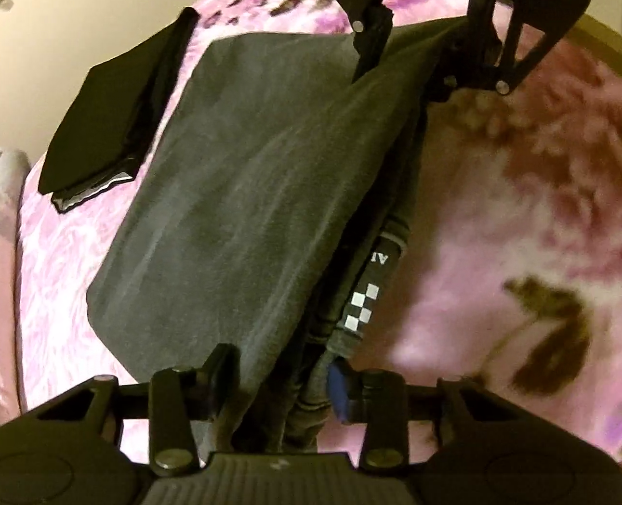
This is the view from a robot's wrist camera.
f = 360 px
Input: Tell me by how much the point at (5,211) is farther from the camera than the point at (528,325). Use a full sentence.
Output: The difference in camera distance, the point at (5,211) minus the point at (528,325), is 36.2 centimetres.
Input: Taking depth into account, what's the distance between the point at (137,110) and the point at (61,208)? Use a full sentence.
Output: In the real scene, the point at (137,110) and the point at (61,208) are separated by 21.6 centimetres, point to point.
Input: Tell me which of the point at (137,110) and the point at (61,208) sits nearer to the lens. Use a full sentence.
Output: Looking at the point at (137,110) and the point at (61,208), what sits nearer the lens is the point at (137,110).
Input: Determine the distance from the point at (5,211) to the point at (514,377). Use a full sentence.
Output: The point at (514,377) lies at a distance from the point at (5,211) of about 82.0 centimetres.
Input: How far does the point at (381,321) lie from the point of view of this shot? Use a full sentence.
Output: The distance between the lens and the point at (381,321) is 19.8 centimetres.
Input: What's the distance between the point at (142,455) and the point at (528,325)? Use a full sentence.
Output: The distance of the point at (142,455) from the point at (528,325) is about 28.6 centimetres.
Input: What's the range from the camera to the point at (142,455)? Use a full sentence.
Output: From where the picture was taken, the point at (142,455) is about 23.0 centimetres away.
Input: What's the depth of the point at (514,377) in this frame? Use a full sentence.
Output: The camera sees the point at (514,377) at a depth of 15.4 centimetres.
